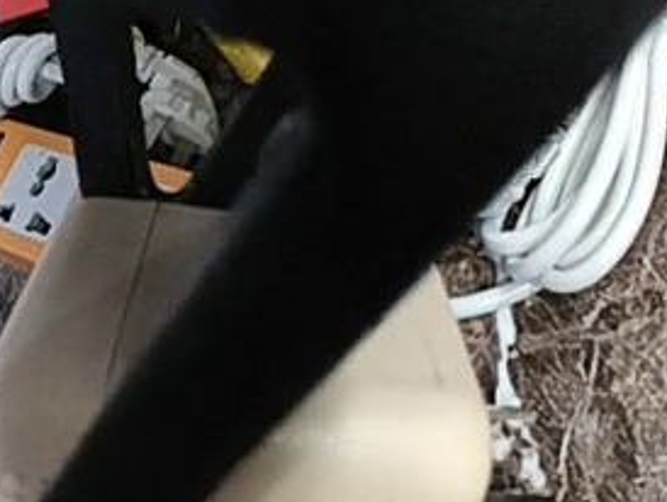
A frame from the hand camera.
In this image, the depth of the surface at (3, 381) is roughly 9.4 centimetres.
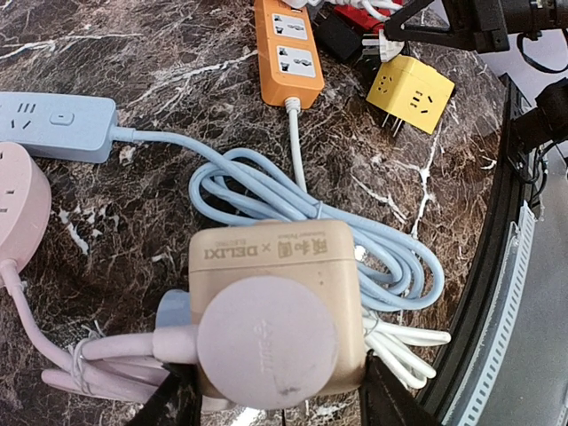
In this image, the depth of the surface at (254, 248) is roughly 9.4 centimetres.
